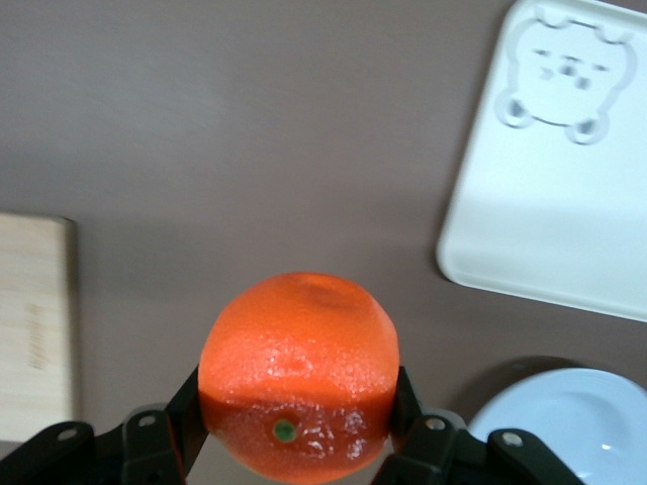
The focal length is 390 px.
Q1. The orange at (298, 363) is how far from the camera? I need it in m.
A1. approximately 0.121 meters

Q2. Please report the distance between the lens and the spot at pixel (93, 356). I need it in m.
A2. approximately 0.397 meters

Q3. What's the spatial distance between the spot at pixel (21, 42) and the orange at (298, 363)? I need it in m.
A3. approximately 0.384 meters

Q4. I'd like to know the distance between the spot at pixel (93, 356) and the spot at pixel (287, 227). I need it in m.
A4. approximately 0.240 meters

Q5. Do you think the spot at pixel (531, 361) or the spot at pixel (87, 105) is closer to the camera?
A5. the spot at pixel (87, 105)

